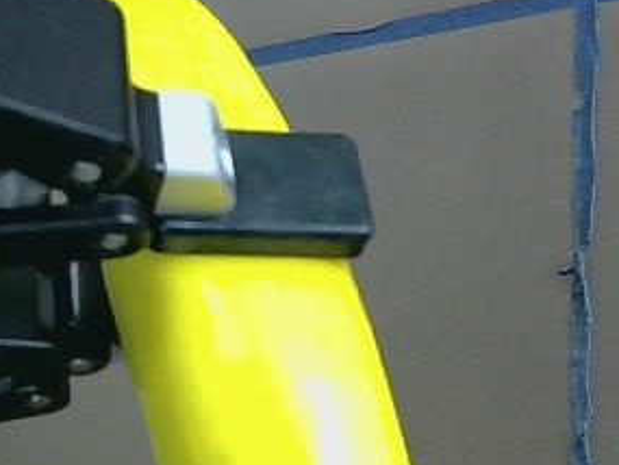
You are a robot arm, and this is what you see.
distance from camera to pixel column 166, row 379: 18.1cm
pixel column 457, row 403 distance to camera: 39.6cm
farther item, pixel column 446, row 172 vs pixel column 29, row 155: pixel column 446, row 172
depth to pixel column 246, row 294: 18.5cm
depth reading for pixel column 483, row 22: 43.0cm
